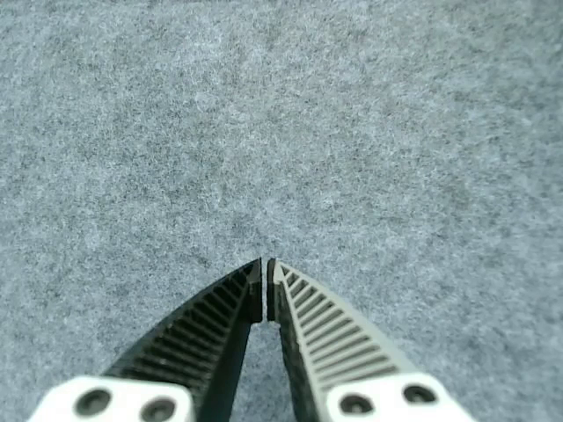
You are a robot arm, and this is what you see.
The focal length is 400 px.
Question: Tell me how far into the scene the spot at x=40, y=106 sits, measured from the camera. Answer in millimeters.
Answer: 185 mm.

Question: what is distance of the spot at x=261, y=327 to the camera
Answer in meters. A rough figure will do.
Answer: 0.14 m.

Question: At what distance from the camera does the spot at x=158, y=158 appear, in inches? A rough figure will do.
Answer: 6 in.

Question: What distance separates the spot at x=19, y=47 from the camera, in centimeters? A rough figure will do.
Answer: 19 cm.

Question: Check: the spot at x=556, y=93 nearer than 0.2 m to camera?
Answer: Yes.

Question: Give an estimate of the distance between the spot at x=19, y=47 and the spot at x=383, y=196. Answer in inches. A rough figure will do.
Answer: 7 in.

